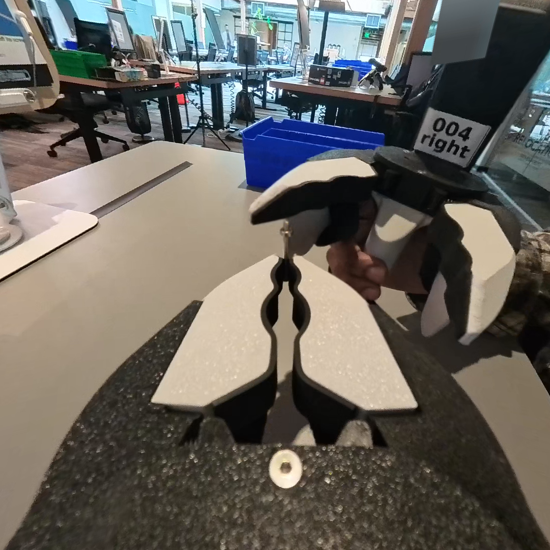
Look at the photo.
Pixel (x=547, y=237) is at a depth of 31 cm.
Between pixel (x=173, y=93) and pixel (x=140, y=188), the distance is 258 cm.
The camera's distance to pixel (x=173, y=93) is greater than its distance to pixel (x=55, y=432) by 236 cm.
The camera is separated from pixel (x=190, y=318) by 9 cm.
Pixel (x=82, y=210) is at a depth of 46 cm.
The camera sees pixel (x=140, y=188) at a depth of 54 cm.
